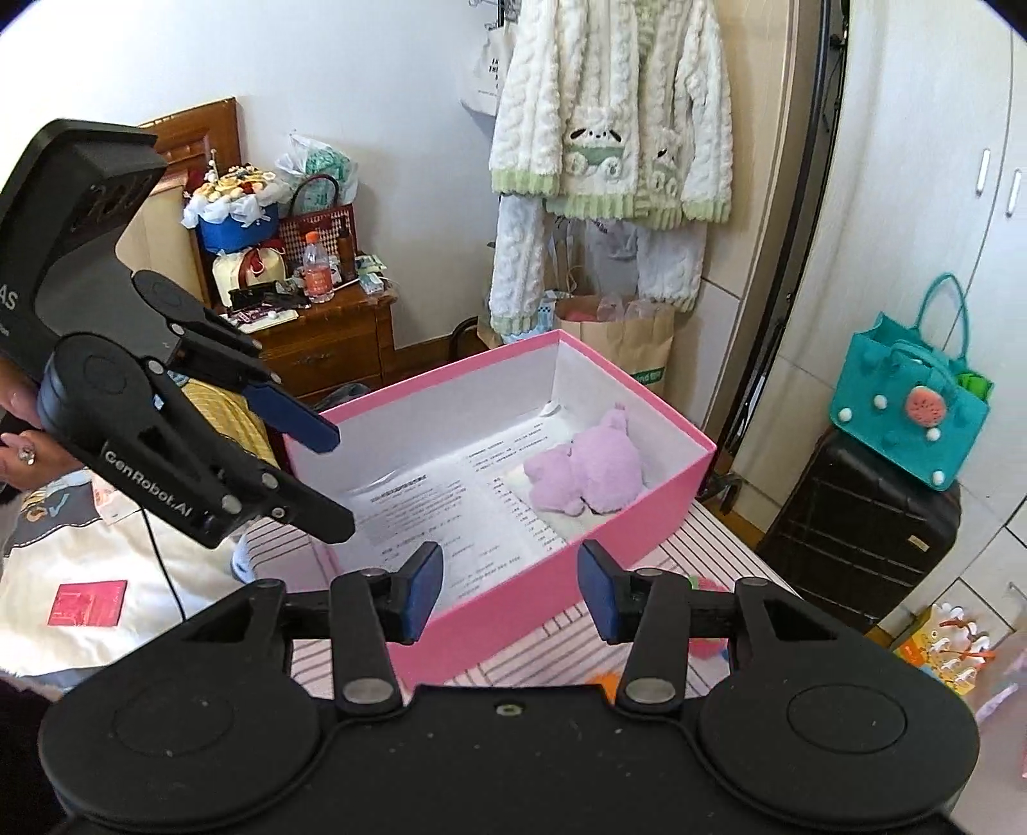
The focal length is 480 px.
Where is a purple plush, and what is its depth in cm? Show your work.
Location: (597, 471)
Edge pixels: (534, 508), (635, 447)
Apparent span = √((635 − 534)² + (508 − 447)²) = 118 px
True span ≈ 10.0 cm
Depth = focal length × true span / apparent span = 480 × 10.0 / 118 = 40.7 cm
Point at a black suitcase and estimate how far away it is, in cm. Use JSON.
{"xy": [861, 532], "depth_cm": 69.4}
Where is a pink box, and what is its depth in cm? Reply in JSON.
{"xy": [425, 462], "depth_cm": 45.5}
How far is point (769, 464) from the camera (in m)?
1.064
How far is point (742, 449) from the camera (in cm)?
111.8
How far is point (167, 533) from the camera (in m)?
0.617
